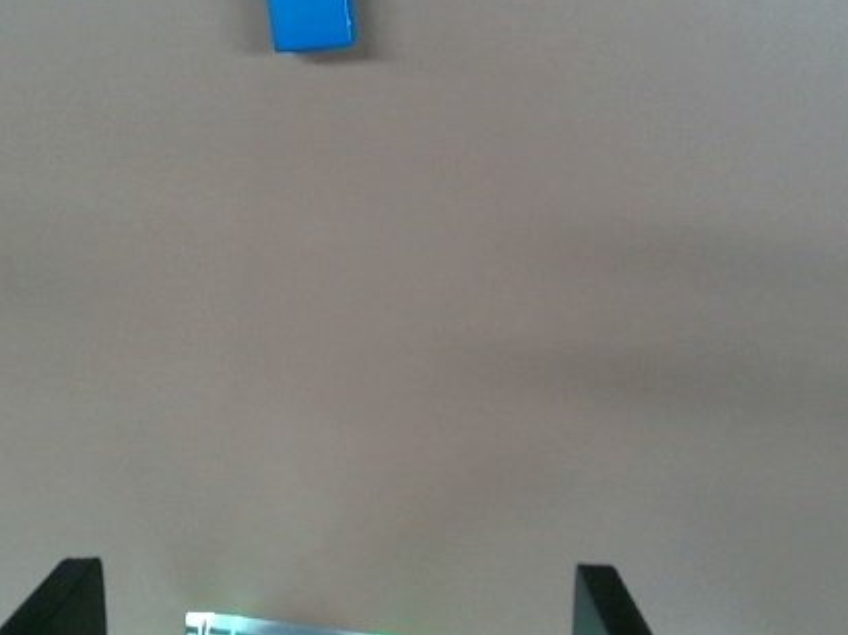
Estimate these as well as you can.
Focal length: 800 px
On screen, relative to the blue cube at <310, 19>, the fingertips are lower.
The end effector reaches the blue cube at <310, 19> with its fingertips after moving 42 mm left, 188 mm up and 349 mm forward.
